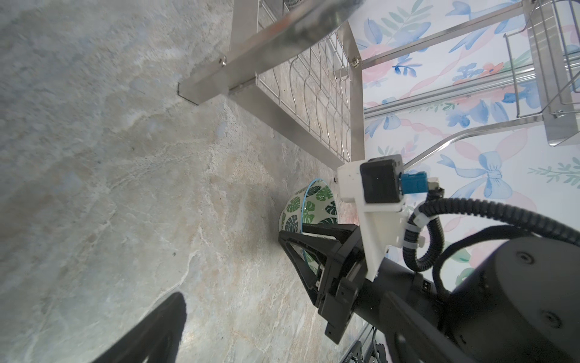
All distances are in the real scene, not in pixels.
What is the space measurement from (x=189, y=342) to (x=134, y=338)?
0.438 ft

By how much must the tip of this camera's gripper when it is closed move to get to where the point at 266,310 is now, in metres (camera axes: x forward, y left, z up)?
(0.159, 0.022, -0.094)

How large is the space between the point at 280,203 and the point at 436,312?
7.68 inches

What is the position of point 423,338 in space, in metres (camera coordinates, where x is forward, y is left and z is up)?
(0.068, -0.046, -0.048)

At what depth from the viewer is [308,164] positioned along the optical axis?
1.229 feet

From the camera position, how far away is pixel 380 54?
1.535 ft

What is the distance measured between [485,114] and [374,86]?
364 millimetres

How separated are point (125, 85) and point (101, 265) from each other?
0.113 meters

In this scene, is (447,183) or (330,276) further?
(447,183)

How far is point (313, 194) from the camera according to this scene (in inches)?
12.23

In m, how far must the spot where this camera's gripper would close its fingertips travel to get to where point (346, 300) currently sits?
0.094

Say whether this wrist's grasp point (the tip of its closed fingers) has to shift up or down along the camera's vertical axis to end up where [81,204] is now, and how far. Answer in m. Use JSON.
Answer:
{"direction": "up", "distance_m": 0.041}

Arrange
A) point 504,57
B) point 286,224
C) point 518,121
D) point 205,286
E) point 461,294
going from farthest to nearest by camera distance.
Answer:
point 504,57
point 518,121
point 286,224
point 205,286
point 461,294

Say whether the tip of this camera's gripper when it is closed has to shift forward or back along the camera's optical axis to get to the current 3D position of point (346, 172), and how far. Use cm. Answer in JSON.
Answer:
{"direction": "forward", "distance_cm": 6.8}

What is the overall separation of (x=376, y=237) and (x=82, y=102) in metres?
0.224

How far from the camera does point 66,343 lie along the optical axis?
11.1 centimetres

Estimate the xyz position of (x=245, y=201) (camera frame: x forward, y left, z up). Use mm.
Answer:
(233, 46, -17)

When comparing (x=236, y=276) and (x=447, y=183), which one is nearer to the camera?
(x=236, y=276)

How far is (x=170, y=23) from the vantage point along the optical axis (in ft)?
0.563

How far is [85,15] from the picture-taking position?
0.415ft

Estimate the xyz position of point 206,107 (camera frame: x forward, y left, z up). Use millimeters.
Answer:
(197, 76, 71)

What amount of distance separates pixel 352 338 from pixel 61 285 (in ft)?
1.958

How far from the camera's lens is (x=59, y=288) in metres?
0.111

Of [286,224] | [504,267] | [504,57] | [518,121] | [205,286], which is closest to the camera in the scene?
[504,267]

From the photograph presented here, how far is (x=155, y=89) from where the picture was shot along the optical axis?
0.520 ft

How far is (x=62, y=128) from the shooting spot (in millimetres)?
115

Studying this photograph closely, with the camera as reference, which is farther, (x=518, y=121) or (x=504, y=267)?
(x=518, y=121)
